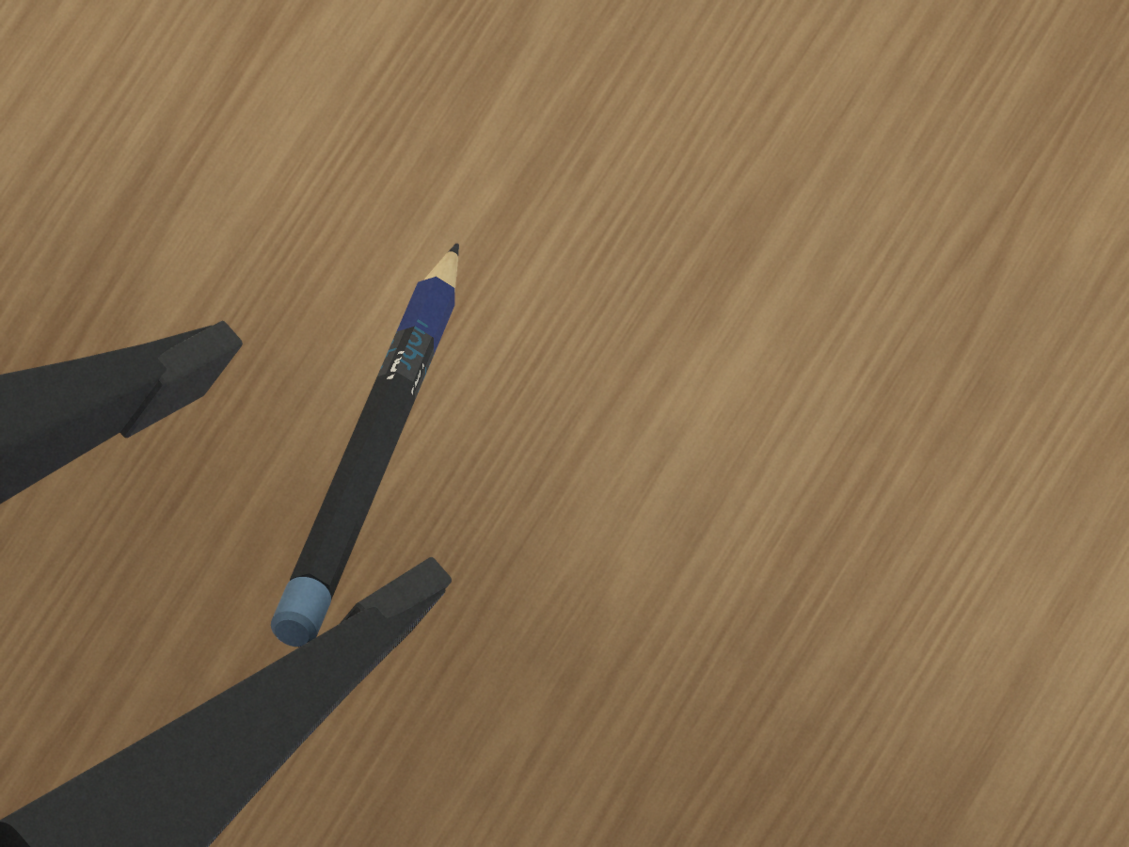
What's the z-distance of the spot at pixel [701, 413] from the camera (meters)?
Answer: 1.92 metres
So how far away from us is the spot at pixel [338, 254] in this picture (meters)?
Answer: 1.94 metres
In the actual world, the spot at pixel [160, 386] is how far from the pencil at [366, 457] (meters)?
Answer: 0.04 metres
